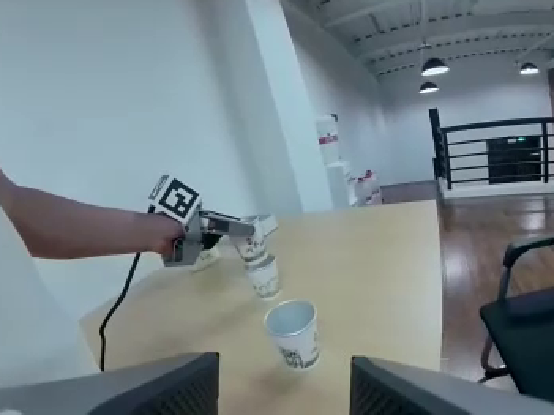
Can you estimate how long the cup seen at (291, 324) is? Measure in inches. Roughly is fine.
4 inches
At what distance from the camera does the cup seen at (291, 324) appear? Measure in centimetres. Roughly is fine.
35 centimetres
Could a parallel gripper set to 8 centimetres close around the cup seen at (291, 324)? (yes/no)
Yes
